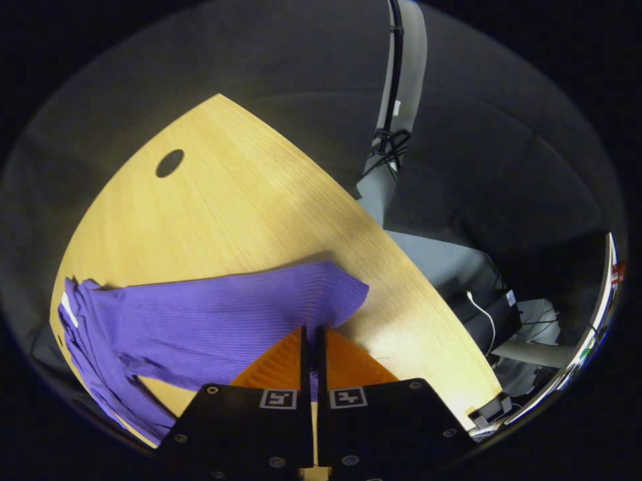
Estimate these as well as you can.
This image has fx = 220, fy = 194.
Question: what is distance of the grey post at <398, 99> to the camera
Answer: About 41.6 centimetres

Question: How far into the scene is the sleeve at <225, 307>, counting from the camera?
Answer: About 15.6 centimetres

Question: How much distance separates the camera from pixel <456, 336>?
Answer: About 14.0 centimetres

